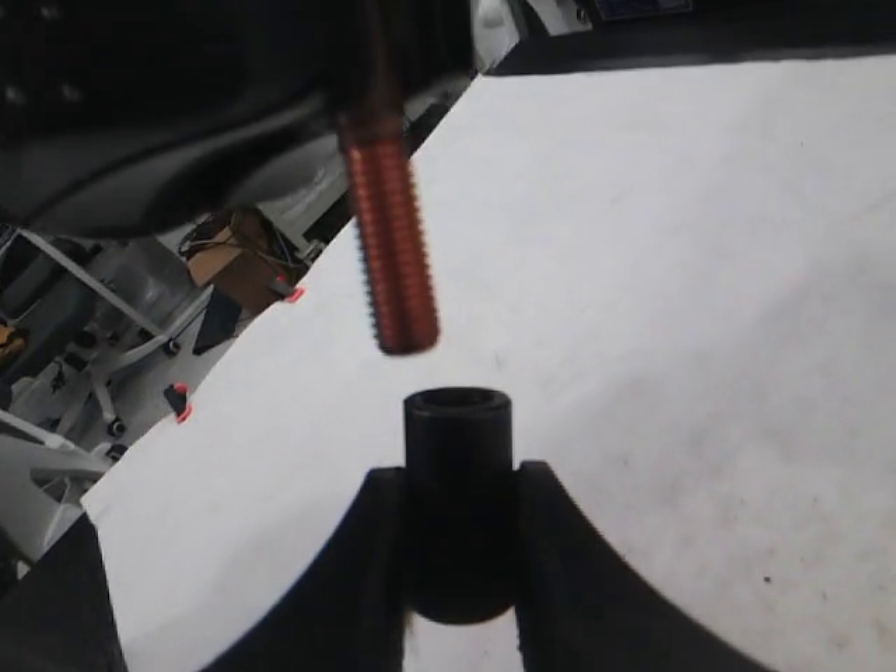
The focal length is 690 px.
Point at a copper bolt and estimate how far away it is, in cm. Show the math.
Pixel: (384, 196)
Endpoints: (369, 117), (412, 353)
Size in pixels = √((412 - 369)² + (353 - 117)²) = 240 px
Physical size ≈ 3.4 cm
Depth = focal length × physical size / size in pixels = 690 × 3.4 / 240 = 9.8 cm
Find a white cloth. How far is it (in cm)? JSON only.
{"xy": [664, 244], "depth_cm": 43.4}
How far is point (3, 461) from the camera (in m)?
1.01
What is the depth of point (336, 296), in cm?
62.6
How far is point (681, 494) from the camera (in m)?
0.32
